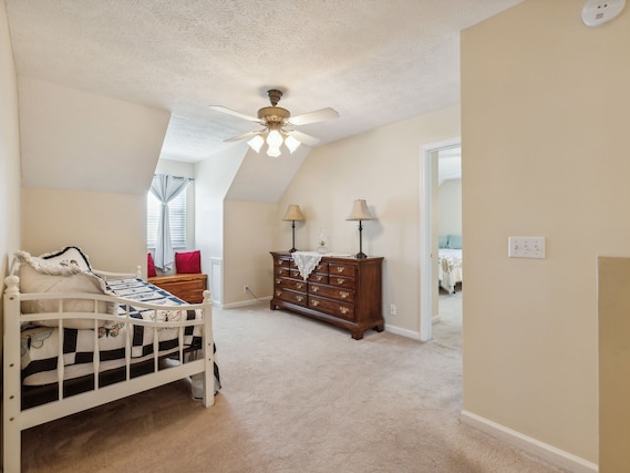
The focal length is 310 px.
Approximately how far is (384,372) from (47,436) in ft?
7.39

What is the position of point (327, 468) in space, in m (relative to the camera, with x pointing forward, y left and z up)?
(1.53, -0.06, -1.15)

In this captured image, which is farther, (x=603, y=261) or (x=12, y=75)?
(x=12, y=75)

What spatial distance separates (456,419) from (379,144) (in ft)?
9.31

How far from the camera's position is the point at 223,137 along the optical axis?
13.1 ft

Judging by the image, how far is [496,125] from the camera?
69.1 inches

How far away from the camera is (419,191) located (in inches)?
130

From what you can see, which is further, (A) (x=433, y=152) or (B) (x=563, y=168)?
(A) (x=433, y=152)

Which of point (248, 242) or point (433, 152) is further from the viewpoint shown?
point (248, 242)

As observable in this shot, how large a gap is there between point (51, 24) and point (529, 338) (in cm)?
322

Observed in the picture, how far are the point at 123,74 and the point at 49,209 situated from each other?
75.1 inches

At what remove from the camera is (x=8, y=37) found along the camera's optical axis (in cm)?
183

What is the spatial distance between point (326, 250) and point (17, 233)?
3181mm

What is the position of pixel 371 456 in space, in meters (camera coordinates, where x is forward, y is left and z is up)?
(1.62, -0.29, -1.15)

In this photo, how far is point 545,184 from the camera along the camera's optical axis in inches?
62.9

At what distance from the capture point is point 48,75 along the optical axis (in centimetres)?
238

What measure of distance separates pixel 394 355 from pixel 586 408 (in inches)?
61.7

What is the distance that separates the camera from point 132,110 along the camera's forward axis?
2.97 metres

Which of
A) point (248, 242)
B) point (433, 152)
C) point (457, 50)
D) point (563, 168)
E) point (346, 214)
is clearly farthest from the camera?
point (248, 242)

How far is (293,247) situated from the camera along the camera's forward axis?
15.9ft

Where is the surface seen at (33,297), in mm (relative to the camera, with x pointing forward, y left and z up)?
(1511, 1400, -304)

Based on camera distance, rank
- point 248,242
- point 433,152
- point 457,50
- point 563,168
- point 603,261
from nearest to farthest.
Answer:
point 603,261 < point 563,168 < point 457,50 < point 433,152 < point 248,242

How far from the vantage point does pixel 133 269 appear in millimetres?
3779
